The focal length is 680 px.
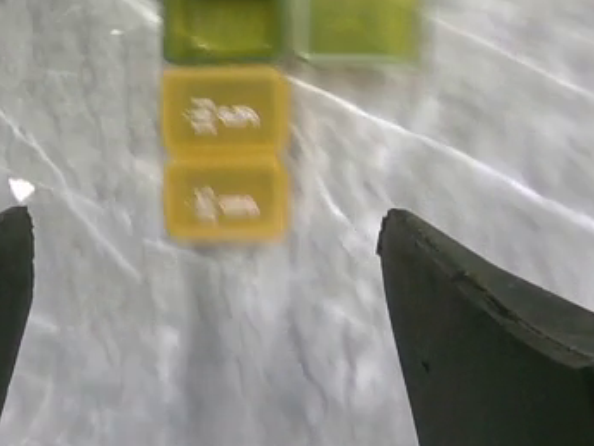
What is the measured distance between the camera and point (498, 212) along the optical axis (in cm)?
25.8

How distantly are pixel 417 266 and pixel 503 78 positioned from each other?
0.460 ft

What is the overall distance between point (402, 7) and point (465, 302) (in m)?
0.121

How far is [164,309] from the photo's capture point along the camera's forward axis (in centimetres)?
26.3

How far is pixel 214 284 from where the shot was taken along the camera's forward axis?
0.857 feet

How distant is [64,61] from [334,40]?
9.8 cm

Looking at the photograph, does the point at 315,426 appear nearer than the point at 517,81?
No

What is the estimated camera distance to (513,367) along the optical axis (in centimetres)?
8.6

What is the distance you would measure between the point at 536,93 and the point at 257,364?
0.145 meters

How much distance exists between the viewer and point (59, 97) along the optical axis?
0.773 feet

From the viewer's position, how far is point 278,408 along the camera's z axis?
279 mm

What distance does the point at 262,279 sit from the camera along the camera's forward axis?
26.2cm

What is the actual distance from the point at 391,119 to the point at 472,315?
0.507 ft

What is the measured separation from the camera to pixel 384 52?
20.3cm

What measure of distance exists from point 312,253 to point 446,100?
0.244 feet

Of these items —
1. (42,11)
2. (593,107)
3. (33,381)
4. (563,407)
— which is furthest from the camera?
(33,381)

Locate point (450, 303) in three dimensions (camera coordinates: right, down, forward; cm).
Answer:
(2.3, 1.2, 10.9)

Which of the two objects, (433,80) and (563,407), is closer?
(563,407)

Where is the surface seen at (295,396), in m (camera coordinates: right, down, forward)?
(-0.001, 0.068, 0.277)

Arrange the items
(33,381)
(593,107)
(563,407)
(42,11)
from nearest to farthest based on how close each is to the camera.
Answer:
(563,407) → (42,11) → (593,107) → (33,381)

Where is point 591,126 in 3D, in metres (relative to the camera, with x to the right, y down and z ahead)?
(0.105, -0.035, 0.250)

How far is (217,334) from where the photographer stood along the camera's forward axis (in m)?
0.268
